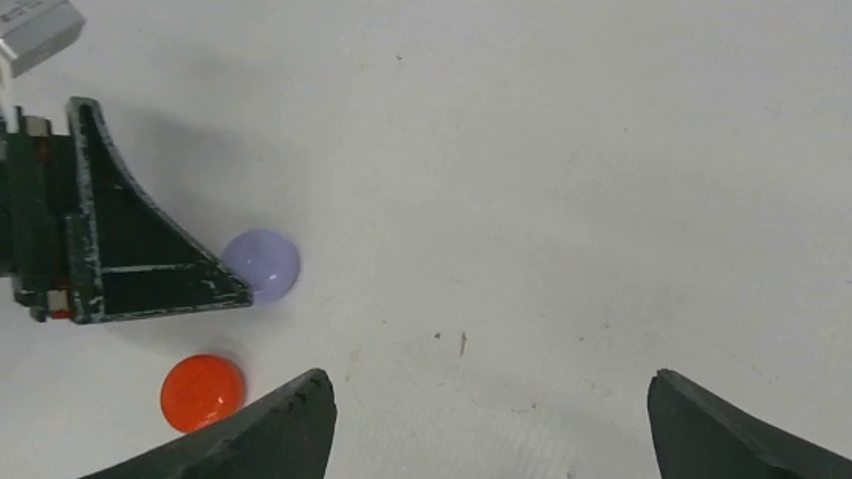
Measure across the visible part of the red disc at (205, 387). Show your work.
True span ≈ 5.0 cm
Edges: (161, 408), (239, 372)
Apparent span = √((239 - 161)² + (408 - 372)²) = 86 px
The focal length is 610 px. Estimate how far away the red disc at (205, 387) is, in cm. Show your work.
Distance = focal length × true span / apparent span = 610 × 5.0 / 86 = 35.5 cm
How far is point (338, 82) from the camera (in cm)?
43.3
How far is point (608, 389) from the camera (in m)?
0.345
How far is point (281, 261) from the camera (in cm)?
38.2
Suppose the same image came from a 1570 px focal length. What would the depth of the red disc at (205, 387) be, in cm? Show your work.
Distance = focal length × true span / apparent span = 1570 × 5.0 / 86 = 91.3 cm
